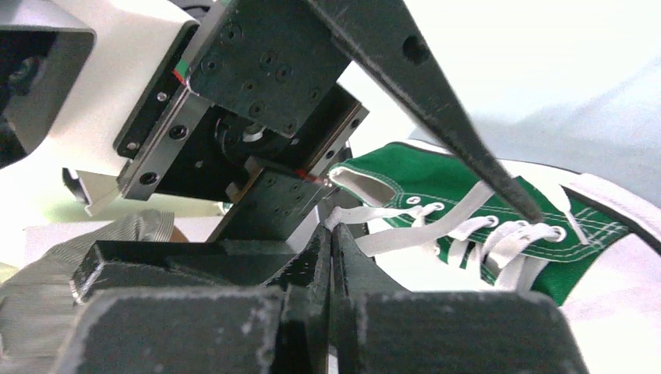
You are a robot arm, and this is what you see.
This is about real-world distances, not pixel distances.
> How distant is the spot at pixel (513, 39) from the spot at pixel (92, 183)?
I'd say 721 mm.
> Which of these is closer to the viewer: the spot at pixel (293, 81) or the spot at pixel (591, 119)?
Looks like the spot at pixel (293, 81).
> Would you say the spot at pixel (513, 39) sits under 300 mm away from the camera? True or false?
True.
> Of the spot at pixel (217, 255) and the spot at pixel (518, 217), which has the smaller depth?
The spot at pixel (217, 255), it seems.
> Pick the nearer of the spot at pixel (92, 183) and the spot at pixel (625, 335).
It's the spot at pixel (625, 335).
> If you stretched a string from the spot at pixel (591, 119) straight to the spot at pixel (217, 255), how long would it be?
About 207 mm apart.
